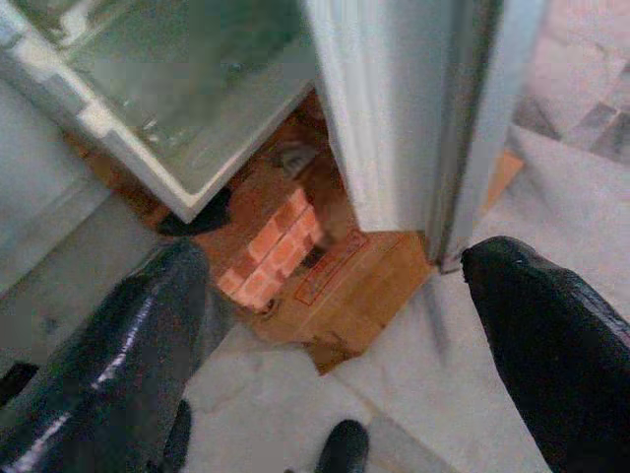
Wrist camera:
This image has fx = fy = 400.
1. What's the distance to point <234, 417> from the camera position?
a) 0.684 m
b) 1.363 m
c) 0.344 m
a) 0.684 m
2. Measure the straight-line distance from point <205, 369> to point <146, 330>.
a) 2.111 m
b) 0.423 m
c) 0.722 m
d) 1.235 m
c) 0.722 m
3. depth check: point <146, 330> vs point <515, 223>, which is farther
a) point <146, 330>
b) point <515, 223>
b) point <515, 223>
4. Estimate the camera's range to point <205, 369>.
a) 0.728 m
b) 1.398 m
a) 0.728 m
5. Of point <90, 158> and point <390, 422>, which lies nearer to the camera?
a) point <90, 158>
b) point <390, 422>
b) point <390, 422>
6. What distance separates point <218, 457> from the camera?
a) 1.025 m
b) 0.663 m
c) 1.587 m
b) 0.663 m
